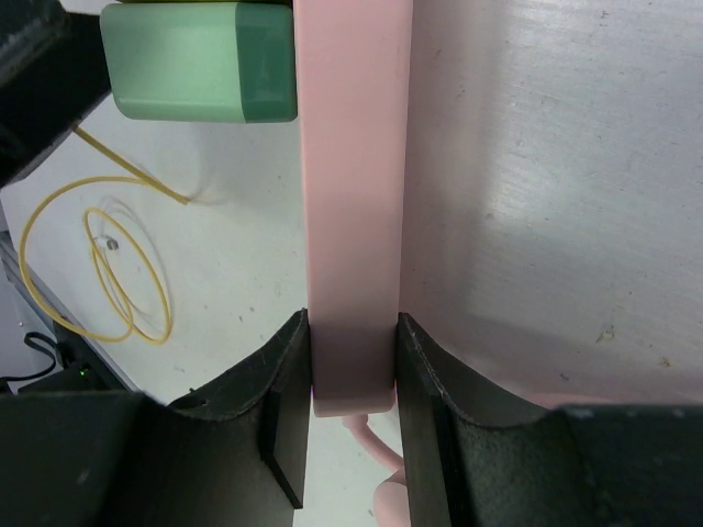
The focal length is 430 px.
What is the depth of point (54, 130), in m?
0.150
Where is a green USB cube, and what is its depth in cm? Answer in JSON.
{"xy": [215, 63], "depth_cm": 10.3}
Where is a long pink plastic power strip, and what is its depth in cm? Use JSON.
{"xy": [353, 43], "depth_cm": 9.7}
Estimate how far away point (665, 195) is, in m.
0.100
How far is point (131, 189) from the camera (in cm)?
27.9
